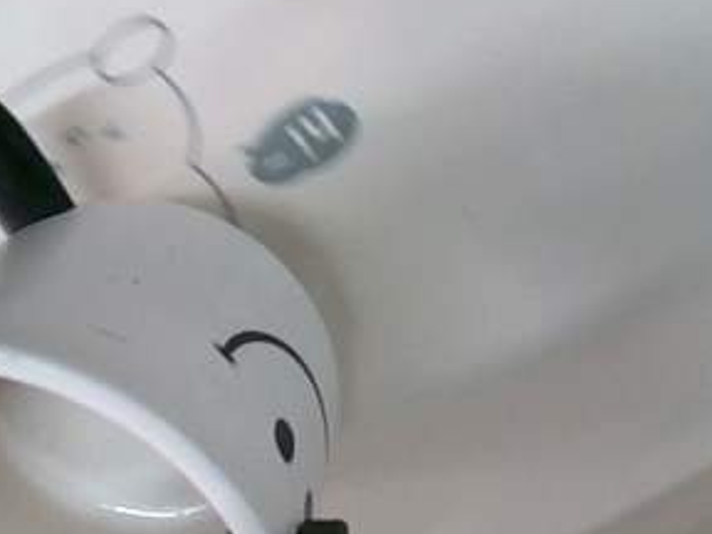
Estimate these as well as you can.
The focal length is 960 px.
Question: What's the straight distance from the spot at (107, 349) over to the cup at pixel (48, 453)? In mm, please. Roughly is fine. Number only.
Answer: 90

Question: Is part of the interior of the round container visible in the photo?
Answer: Yes, part of the container's interior is visible.

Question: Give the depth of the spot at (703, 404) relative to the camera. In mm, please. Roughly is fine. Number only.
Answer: 243

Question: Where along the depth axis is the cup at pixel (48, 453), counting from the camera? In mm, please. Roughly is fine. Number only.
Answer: 208

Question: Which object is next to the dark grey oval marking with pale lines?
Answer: A white cup.

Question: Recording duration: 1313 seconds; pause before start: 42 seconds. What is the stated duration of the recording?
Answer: The stated duration of the recording is 1313 seconds.

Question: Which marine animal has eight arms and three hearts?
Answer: The octopus has eight arms and three hearts.

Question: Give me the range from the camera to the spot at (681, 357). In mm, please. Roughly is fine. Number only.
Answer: 241

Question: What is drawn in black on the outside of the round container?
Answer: A simple smiling face.

